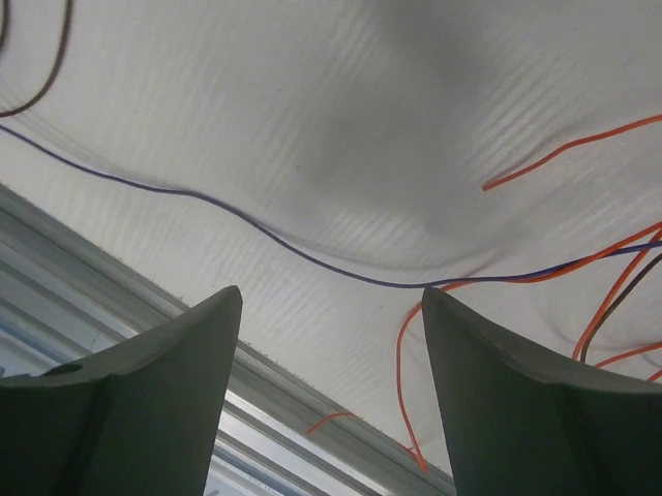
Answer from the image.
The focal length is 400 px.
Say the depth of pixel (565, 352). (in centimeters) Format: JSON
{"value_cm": 19.9}
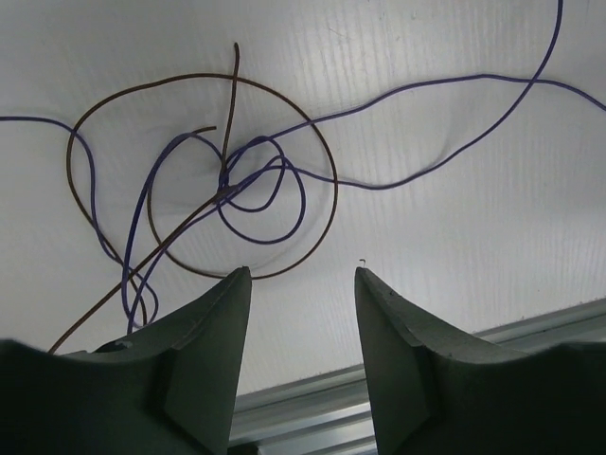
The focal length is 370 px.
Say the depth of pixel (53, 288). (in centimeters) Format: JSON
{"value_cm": 21.6}
